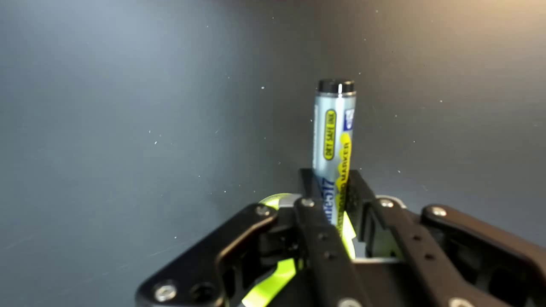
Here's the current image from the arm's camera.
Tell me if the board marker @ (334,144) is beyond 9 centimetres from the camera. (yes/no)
yes
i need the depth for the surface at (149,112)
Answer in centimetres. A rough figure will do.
31 centimetres
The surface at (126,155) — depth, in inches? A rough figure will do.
12 inches
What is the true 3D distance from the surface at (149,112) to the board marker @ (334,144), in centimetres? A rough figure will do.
22 centimetres
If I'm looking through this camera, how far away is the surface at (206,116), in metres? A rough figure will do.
0.31 metres
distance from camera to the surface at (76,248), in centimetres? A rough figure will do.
30 centimetres
